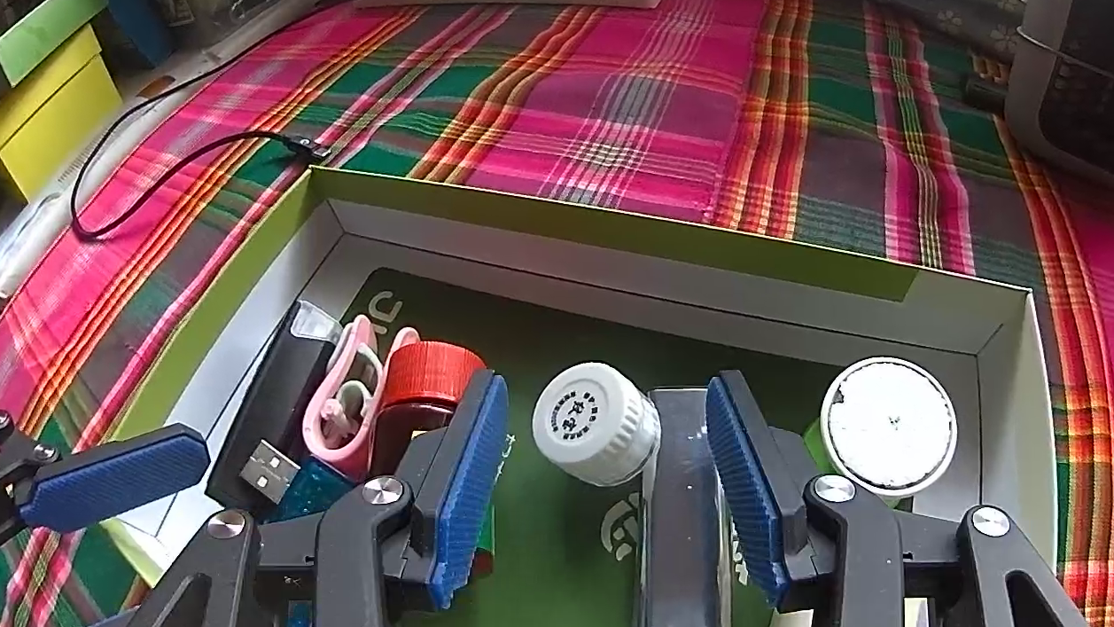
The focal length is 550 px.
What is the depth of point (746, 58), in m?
0.28
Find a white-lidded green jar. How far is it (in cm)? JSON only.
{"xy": [890, 434], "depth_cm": 10.2}
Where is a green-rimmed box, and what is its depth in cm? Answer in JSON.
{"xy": [606, 231], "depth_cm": 15.5}
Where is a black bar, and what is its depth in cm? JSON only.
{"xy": [686, 541], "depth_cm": 11.2}
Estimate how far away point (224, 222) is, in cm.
21.9
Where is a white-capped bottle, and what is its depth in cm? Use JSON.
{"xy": [597, 426], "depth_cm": 11.9}
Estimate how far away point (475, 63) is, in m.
0.29
